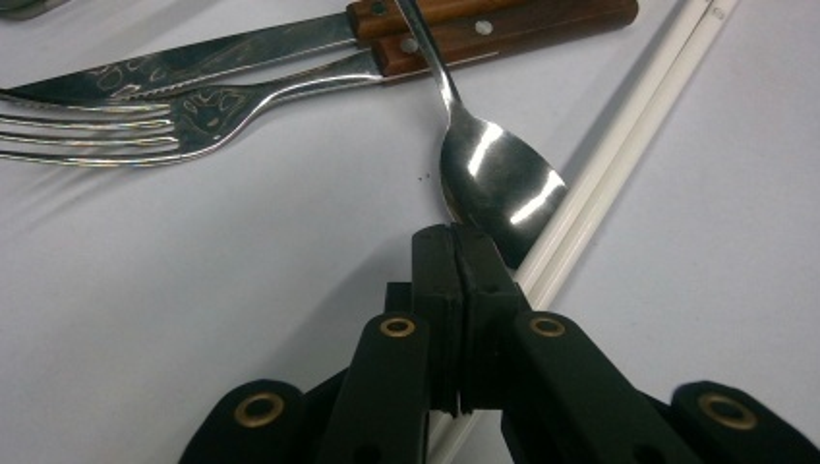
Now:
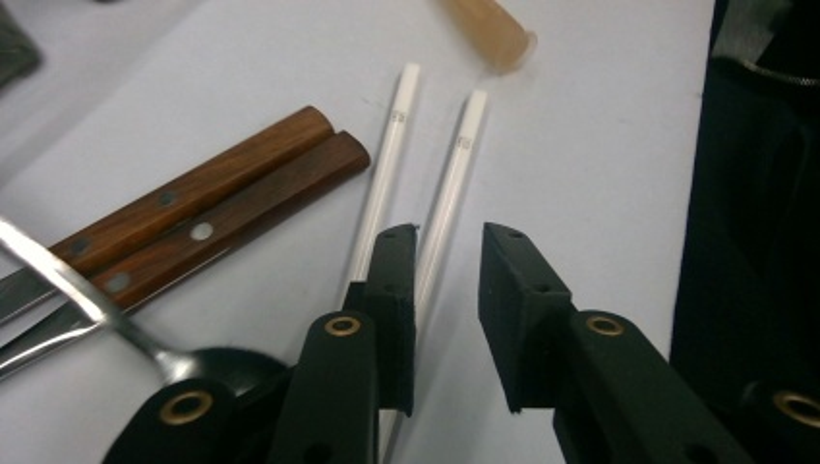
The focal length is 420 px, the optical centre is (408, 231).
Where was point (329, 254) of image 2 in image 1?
[582, 88]
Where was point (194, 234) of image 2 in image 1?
[477, 28]
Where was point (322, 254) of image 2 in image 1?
[575, 85]
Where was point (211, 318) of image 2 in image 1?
[473, 105]
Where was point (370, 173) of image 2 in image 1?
[626, 32]
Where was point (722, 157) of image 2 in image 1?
out of view
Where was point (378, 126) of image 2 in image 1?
out of view
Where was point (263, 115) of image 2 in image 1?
out of view
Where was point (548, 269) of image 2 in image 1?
on the gripper
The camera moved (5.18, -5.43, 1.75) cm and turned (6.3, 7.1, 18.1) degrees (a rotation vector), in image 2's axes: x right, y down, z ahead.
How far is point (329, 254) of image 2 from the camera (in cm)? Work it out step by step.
Match in image 1: (582, 88)
Lens distortion: small
Corrected for the turn = (582, 88) rotated by (-6.3, -7.1, -18.1) degrees = (478, 106)
Shift in x = 478 − 329 = 149 px
Pixels from centre = 478 − 408 = 70 px
Depth = (focal length × move right − pixels from centre × move ahead) ÷ shift = (420 × 5.18 − 70 × 1.75) ÷ 149 = (2175.6 − 122.5) ÷ 149 = 2053.1 ÷ 149 = 13.8 cm
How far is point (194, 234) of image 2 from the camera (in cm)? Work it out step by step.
Match in image 1: (477, 28)
Lens distortion: small
Corrected for the turn = (477, 28) rotated by (-6.3, -7.1, -18.1) degrees = (367, 80)
Shift in x = 367 − 194 = 173 px
Pixels from centre = 367 − 408 = -41 px
Depth = (focal length × move right − pixels from centre × move ahead) ÷ shift = (420 × 5.18 − (-41) × 1.75) ÷ 173 = (2175.6 − (-71.75)) ÷ 173 = 2247.35 ÷ 173 = 13.0 cm
